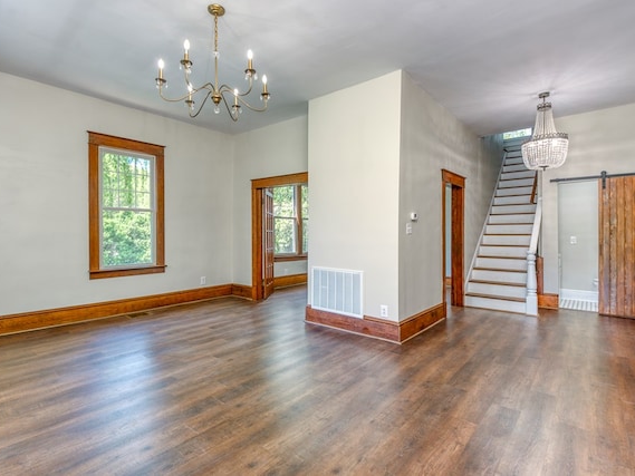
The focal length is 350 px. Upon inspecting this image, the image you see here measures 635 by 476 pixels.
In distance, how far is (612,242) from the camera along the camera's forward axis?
525 cm

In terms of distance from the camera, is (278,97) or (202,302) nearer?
(278,97)

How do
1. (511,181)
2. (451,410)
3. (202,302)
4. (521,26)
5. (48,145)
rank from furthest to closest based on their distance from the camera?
(511,181)
(202,302)
(48,145)
(521,26)
(451,410)

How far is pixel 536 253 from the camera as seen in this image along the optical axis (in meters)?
5.48

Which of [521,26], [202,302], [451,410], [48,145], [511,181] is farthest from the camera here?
[511,181]

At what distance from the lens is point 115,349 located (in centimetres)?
355

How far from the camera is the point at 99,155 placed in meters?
4.76

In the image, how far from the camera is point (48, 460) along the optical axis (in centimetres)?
183

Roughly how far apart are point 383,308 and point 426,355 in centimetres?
70

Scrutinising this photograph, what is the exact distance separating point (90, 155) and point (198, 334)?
2.88 meters

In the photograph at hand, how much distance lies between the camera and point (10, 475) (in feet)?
5.63

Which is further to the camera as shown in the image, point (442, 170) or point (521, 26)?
point (442, 170)

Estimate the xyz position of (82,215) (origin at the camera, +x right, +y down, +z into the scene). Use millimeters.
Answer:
(-3166, -300, 4574)

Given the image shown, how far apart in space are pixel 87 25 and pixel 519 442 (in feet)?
14.7

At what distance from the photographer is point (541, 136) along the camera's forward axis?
14.3 ft

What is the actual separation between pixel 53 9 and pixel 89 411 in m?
3.11

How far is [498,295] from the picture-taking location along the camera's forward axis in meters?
5.60

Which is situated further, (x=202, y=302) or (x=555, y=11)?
(x=202, y=302)

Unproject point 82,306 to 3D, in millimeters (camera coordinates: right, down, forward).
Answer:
(-3168, 914, 4578)

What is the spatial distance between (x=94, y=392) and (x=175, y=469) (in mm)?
1277

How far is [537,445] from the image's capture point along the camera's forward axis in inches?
81.7

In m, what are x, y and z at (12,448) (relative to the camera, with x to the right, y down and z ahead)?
(-1.74, 1.20, 1.93)

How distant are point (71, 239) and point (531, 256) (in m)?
6.44
